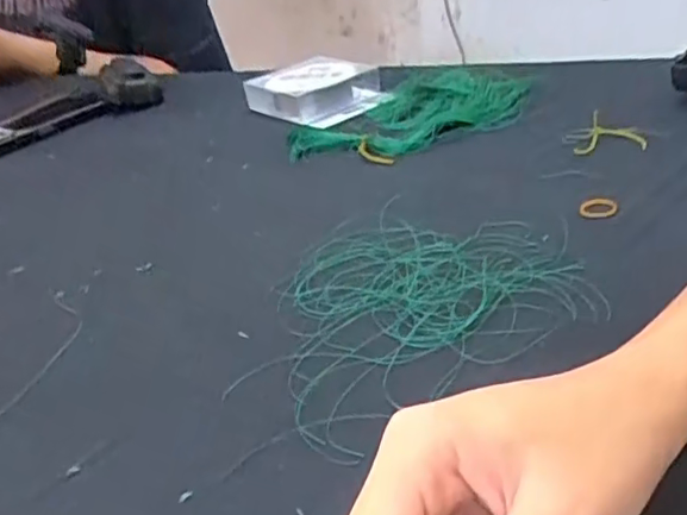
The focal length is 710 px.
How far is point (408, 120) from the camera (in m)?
0.54
